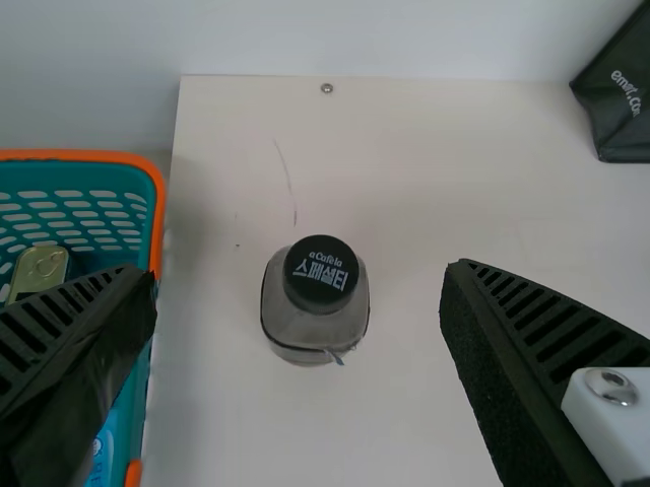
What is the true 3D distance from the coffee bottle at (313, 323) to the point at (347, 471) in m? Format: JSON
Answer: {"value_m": 0.169}
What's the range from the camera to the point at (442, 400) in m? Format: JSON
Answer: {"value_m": 0.334}
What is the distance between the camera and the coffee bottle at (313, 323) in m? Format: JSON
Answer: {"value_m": 0.211}
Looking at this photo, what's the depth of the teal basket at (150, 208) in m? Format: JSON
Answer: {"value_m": 0.320}
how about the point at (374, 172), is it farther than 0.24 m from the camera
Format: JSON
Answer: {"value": true}
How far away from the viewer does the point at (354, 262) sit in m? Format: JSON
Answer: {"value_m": 0.204}
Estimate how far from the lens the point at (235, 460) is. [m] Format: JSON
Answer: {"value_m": 0.305}
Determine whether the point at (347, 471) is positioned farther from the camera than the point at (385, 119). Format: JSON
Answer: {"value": false}
